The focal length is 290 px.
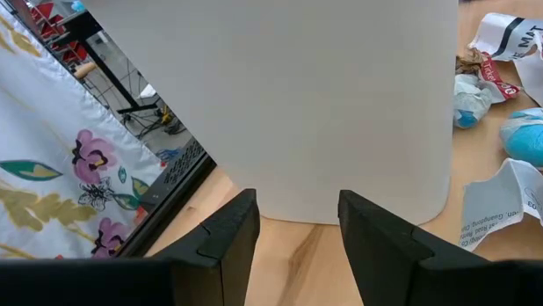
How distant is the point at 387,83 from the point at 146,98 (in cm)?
306.4

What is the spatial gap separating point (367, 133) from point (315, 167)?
49 mm

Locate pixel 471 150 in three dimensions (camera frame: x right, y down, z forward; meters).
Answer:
(0.184, -0.002, 0.256)

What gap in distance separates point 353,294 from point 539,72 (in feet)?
0.937

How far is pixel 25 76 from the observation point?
80.2 centimetres

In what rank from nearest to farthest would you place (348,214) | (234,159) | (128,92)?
(348,214), (234,159), (128,92)

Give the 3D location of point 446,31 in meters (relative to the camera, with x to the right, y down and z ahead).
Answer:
(0.081, -0.056, 0.129)

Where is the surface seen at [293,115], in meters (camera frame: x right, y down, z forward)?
(0.014, -0.023, 0.173)

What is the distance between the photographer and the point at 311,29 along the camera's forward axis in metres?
0.131

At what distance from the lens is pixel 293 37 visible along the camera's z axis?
13.6 centimetres

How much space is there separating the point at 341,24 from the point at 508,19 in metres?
0.336

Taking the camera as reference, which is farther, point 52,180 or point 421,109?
point 52,180

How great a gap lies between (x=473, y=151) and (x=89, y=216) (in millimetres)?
1101

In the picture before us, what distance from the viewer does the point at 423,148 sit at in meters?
0.175

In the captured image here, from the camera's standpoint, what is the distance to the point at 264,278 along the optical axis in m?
0.249

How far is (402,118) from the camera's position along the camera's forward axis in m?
0.158

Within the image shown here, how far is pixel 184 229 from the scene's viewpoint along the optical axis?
0.335 m

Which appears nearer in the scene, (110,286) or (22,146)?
(110,286)

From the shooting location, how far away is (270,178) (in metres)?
0.233

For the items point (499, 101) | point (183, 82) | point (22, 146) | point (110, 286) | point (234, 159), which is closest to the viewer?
point (110, 286)

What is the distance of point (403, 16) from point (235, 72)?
0.088 metres

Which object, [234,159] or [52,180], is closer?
[234,159]

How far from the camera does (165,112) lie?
2.595 m
